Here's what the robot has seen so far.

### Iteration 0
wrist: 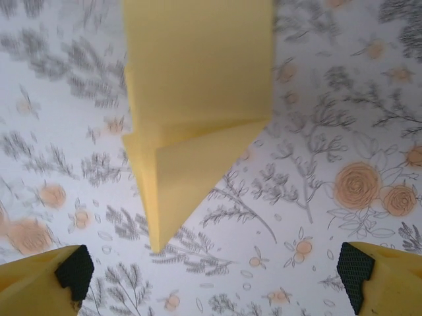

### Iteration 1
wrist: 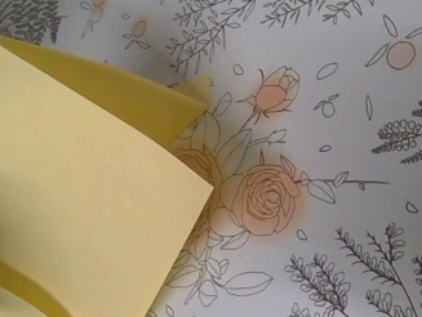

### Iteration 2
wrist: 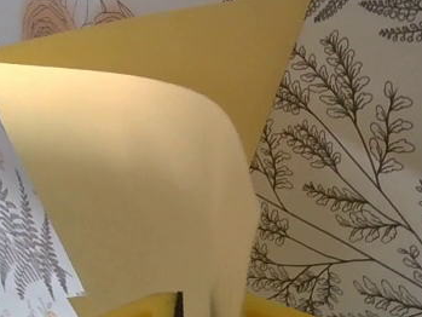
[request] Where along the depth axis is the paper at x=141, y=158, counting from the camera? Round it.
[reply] I'd estimate 0.12 metres.
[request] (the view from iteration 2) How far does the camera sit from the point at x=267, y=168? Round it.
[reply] The depth is 0.14 metres.
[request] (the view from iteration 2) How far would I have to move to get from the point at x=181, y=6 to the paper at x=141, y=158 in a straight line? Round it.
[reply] approx 0.05 metres
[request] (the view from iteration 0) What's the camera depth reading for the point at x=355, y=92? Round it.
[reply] 0.19 metres, roughly.
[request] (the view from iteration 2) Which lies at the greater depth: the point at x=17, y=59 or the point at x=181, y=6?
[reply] The point at x=181, y=6, it's more distant.
